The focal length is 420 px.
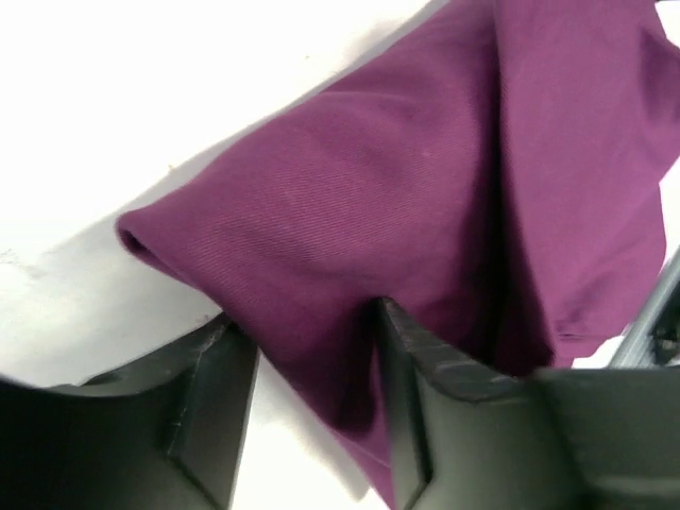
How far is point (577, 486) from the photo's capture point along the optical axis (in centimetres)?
2.9

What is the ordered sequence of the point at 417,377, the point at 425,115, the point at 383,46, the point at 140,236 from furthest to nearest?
the point at 383,46, the point at 425,115, the point at 140,236, the point at 417,377

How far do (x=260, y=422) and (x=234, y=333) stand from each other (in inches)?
3.78

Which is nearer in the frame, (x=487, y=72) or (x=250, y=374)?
(x=250, y=374)

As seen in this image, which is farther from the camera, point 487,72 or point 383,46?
point 383,46

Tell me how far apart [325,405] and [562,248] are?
12.7 centimetres

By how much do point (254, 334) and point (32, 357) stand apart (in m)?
0.074

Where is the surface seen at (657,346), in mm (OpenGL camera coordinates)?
(397, -107, -503)

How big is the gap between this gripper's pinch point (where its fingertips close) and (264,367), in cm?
4.9

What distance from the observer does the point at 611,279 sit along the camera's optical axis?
0.238 metres

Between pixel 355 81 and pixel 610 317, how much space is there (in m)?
0.202

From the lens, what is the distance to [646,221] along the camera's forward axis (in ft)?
0.855

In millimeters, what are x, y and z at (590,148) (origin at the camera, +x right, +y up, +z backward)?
(114, 49, -182)

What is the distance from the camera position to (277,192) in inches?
4.30

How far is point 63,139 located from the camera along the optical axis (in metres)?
0.124

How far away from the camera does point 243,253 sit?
10.5cm

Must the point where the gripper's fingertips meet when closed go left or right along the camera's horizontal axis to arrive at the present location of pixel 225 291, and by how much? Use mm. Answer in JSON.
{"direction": "left", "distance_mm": 21}

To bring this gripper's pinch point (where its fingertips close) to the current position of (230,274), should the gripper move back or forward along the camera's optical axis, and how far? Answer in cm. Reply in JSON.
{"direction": "back", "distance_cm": 4.6}

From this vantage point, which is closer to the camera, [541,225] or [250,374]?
[250,374]

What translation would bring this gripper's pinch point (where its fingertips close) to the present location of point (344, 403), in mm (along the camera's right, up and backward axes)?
(9, -30, 15)

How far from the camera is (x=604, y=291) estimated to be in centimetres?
23.4

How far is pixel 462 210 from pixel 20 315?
0.473 feet

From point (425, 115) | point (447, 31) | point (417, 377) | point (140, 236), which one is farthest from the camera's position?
point (447, 31)

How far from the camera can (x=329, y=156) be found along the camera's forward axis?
0.388 ft

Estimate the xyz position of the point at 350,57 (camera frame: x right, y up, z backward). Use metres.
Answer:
(0.008, 0.086, -0.178)

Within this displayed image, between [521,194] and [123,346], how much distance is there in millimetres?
153

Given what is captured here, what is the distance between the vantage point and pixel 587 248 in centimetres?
19.6
